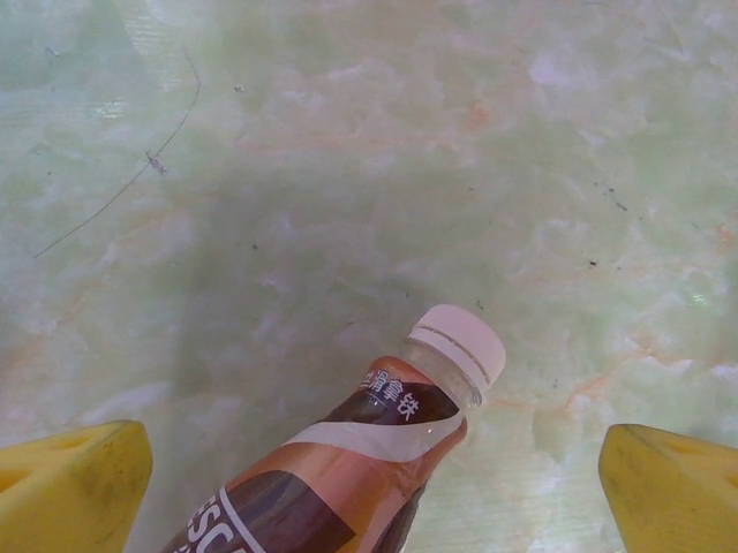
> Give the depth of the spot at pixel [544, 478] relative to the camera. Measure in centimetres. Number only.
16.9
> In this picture, how far from the camera is the spot at pixel [102, 260] (centimetres)? Number only.
16.5
> What's the z-distance of the spot at pixel [295, 260] from the camera (centimetres)? Number only.
17.3
> What's the camera's distance to the spot at pixel [660, 134] (centimetres)? Number only.
20.4
> What's the camera's distance to the spot at pixel [141, 323] (centimetres)? Number only.
16.3
> please estimate depth for the spot at pixel [588, 521]
Measure in centimetres. Number only.
16.8
